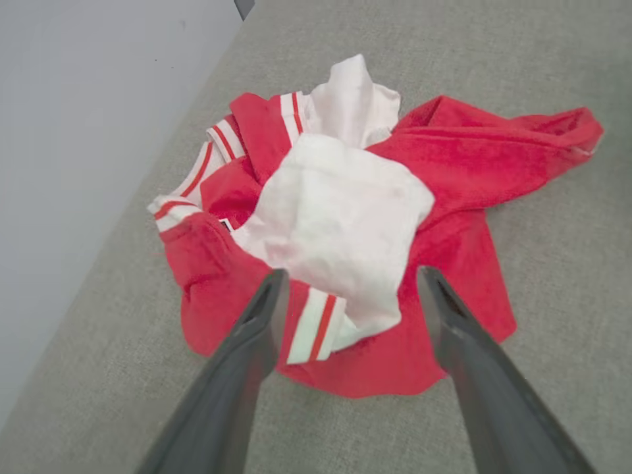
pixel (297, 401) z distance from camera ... 19.7 cm
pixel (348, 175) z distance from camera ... 14.7 cm
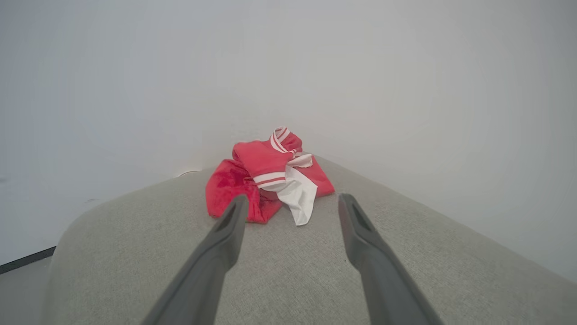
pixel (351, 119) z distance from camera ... 58.2 cm
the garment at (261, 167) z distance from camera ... 32.5 cm
